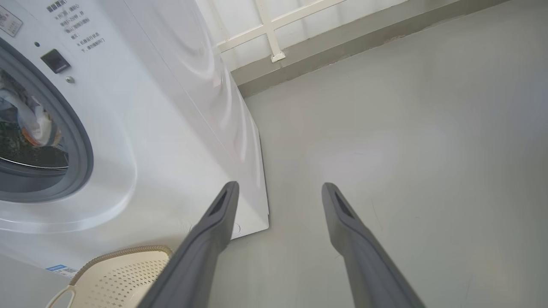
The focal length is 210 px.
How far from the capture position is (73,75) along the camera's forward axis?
22.5 centimetres

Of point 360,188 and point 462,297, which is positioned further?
point 360,188

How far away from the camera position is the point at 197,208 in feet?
1.23

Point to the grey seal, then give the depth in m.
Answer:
(83, 145), 0.285 m

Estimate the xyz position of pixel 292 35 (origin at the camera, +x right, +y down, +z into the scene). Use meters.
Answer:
(0.089, -0.559, 0.978)

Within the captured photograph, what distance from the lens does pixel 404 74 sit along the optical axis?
2.248 ft

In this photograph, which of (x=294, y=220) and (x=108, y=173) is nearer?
(x=108, y=173)

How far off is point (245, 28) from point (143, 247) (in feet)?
2.93

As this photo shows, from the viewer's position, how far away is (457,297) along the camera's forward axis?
286 millimetres

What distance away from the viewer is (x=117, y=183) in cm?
33.5

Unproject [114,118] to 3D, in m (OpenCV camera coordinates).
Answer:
(-0.198, -0.045, 0.254)

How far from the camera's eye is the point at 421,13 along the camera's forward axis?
2.709 feet

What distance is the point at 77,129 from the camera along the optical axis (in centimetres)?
26.9

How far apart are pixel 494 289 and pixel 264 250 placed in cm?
37.3

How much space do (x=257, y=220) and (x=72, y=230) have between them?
35.5 cm

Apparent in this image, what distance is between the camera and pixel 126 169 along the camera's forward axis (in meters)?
0.31

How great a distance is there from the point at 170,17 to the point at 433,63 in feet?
2.55

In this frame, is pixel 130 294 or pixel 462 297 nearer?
pixel 462 297
